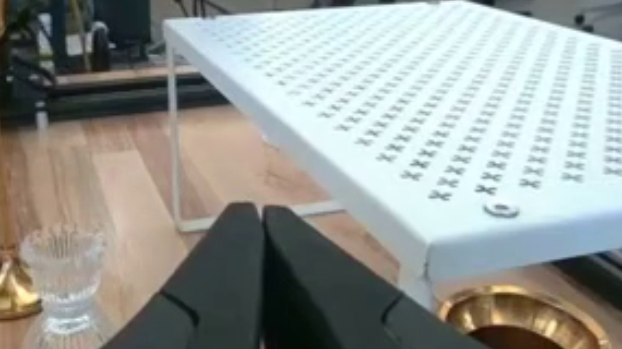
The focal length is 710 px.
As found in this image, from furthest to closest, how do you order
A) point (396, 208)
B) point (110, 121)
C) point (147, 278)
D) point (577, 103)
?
1. point (110, 121)
2. point (147, 278)
3. point (577, 103)
4. point (396, 208)

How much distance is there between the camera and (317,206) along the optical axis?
552mm

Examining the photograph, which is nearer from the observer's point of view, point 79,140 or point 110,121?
point 79,140

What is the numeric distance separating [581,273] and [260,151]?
0.286m

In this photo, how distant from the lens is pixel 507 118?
292mm

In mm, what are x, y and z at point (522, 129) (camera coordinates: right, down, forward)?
(77, -17, 278)

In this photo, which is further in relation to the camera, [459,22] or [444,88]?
[459,22]

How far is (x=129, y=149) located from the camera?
647 mm

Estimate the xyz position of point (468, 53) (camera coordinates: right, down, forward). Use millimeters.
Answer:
(81, -65, 391)

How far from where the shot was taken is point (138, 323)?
0.066 meters

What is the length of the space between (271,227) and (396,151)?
164mm

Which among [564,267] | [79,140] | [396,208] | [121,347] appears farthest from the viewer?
[79,140]

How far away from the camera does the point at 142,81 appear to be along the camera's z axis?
0.784 meters

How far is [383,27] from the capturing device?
44.6cm

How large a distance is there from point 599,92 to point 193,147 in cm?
40.4

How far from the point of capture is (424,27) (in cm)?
44.7

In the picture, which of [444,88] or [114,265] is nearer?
[444,88]

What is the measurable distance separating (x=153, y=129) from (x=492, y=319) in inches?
22.52

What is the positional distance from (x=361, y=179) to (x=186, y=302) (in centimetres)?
15.8

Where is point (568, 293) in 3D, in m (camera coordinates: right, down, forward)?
(0.156, 0.072, 0.478)

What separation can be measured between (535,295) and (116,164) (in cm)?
50.4

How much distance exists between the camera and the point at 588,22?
4.501 meters

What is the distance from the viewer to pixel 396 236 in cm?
20.7
